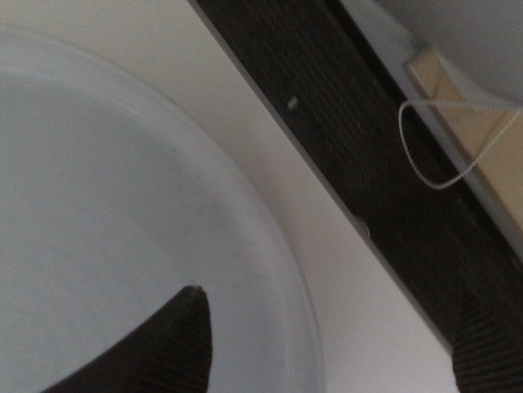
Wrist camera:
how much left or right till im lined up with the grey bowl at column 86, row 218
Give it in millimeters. left by 69 millimeters
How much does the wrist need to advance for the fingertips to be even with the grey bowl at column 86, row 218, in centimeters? 3.1 centimeters
